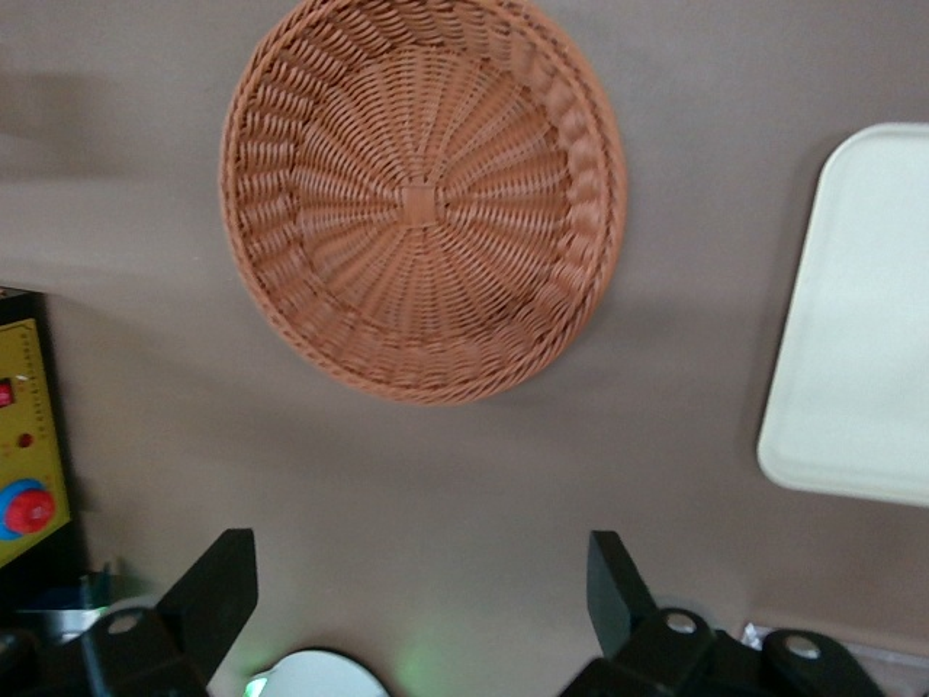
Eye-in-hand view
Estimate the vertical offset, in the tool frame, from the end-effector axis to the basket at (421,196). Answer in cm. Shift 12.7 cm up.
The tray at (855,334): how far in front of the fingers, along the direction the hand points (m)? Approximately 0.250 m.
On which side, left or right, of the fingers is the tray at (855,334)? Right, judging by the image.
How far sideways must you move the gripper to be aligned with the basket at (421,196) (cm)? Approximately 2.2 cm left.
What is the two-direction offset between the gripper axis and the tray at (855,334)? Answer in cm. Move the gripper 29.6 cm right and 2.7 cm up.
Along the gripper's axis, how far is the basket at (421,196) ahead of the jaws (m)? About 0.287 m, forward only.
